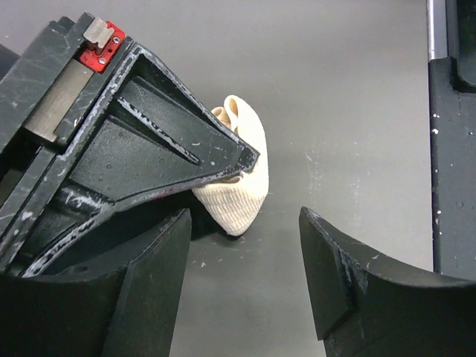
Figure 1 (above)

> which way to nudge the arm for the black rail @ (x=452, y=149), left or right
Looks like right.
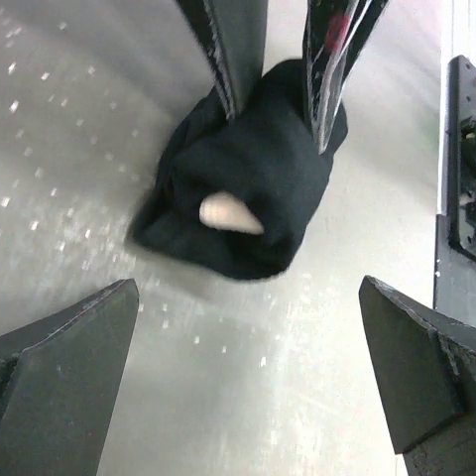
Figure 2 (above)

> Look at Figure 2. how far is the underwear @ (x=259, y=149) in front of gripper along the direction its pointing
Estimated 32 mm.
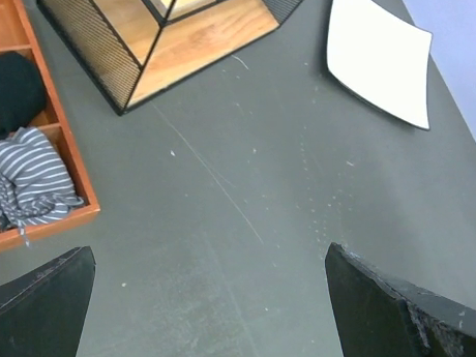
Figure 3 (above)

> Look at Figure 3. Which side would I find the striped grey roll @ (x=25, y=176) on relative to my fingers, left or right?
left
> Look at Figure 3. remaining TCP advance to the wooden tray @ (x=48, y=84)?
250 mm along the approach axis.
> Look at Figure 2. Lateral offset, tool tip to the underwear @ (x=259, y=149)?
Roughly 4 mm to the right for the underwear @ (x=259, y=149).
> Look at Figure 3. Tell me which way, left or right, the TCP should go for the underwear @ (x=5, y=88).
Left, as far as I can tell.
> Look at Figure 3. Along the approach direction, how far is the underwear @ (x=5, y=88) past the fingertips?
About 220 mm.
